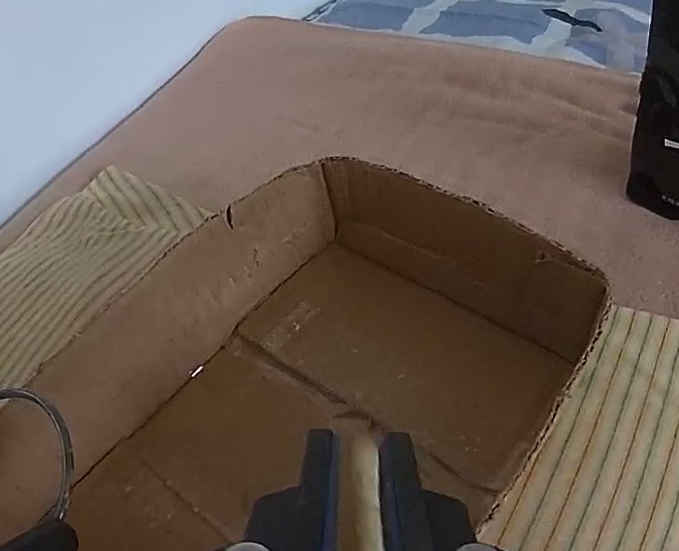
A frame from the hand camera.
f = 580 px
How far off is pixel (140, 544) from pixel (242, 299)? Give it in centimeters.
13 cm
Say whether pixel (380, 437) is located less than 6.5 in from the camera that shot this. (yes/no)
no
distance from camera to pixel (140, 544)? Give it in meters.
0.22 m
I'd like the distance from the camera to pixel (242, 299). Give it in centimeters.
29 cm
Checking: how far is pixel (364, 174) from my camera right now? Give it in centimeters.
28 cm
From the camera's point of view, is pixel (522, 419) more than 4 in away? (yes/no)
yes
